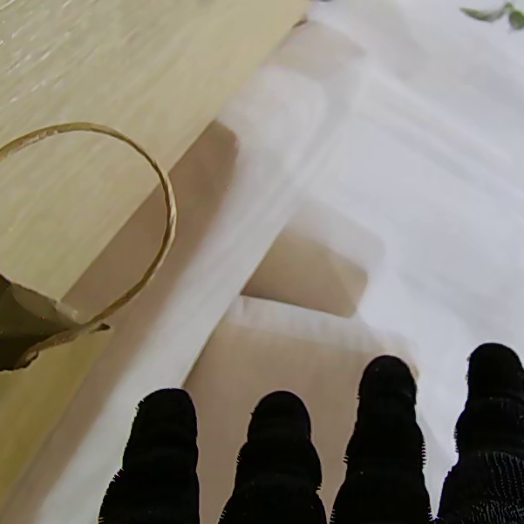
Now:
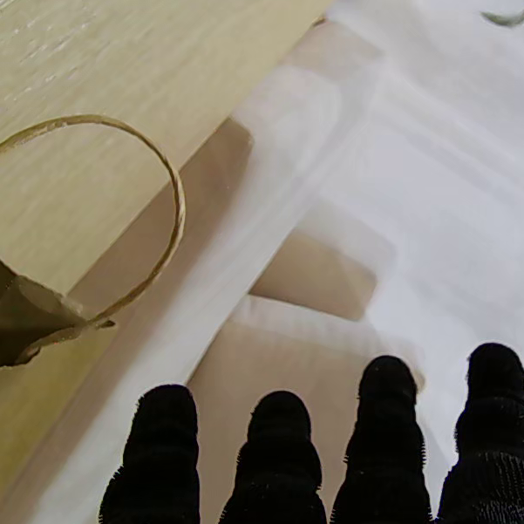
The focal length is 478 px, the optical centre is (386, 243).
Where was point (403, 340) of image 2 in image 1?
[396, 335]
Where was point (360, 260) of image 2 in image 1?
[350, 257]
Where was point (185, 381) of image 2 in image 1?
[182, 382]
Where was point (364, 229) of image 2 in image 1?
[353, 226]
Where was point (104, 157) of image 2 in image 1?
[91, 163]
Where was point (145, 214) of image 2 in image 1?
[134, 219]
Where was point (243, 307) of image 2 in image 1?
[236, 307]
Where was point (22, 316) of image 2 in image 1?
[17, 323]
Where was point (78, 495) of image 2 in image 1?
[79, 500]
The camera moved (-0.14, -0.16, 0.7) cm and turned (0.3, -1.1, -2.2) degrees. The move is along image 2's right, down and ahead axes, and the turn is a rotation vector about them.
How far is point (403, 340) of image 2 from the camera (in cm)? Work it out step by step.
Match in image 1: (396, 335)
Lens distortion: small
With the camera's turn undone = (396, 335) rotated by (-0.3, 1.1, 2.2) degrees = (402, 338)
Parallax in y = 338 − 340 = -2 px, too small to triangulate
Depth by eye ≈ 58.9 cm
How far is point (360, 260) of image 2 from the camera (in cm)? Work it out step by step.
Match in image 1: (350, 257)
Lens distortion: small
With the camera's turn undone = (350, 257) rotated by (-0.3, 1.1, 2.2) degrees = (359, 258)
Parallax in y = 258 − 260 = -2 px, too small to triangulate
Depth by eye ≈ 60.3 cm
